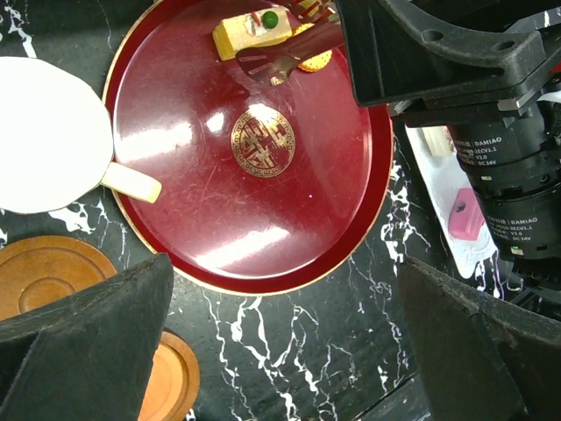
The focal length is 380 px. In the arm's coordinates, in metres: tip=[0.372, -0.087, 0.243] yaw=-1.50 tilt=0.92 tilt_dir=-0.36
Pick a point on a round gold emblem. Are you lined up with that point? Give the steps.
Round gold emblem: pixel (264, 140)
Spot straight below the gripper: (166, 219)
Error right in the image ≈ 0.097 m
Error up in the image ≈ 0.076 m
Image right, in the arm's axes = (cos(yaw), sin(yaw)) = (cos(-1.50), sin(-1.50)) = (0.071, -0.997)
Image up, in the arm's axes = (-sin(yaw), cos(yaw)) = (0.997, 0.071)
Move = error right × image right + error up × image up = 0.097 × (0.071, -0.997) + 0.076 × (0.997, 0.071) = (0.083, -0.091) m
New position = tip + move = (0.372, -0.087) + (0.083, -0.091) = (0.455, -0.178) m
Distance to move = √(0.083² + (-0.091)²) = 0.123 m
Lined up (within 0.02 m)? 0.123 ≥ 0.02, so no
